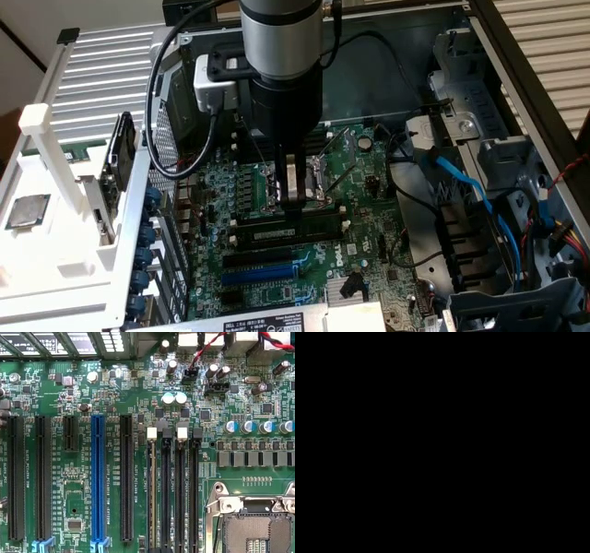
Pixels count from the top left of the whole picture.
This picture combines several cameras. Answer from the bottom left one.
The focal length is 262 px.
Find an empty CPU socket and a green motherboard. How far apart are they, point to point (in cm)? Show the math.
Empty CPU socket: at (258, 544), depth: about 19.3 cm
Green motherboard: at (79, 494), depth: about 19.7 cm
Gap across the image: about 13.8 cm
Depth gap = 19.7 - 19.3 = 0.4 cm
Total distance = sqrt(gap across the image^2 + depth gap^2) = sqrt(13.8^2 + 0.4^2) = 13.8 cm
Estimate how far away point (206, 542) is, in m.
0.194
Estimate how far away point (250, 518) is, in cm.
19.3
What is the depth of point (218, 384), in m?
0.187
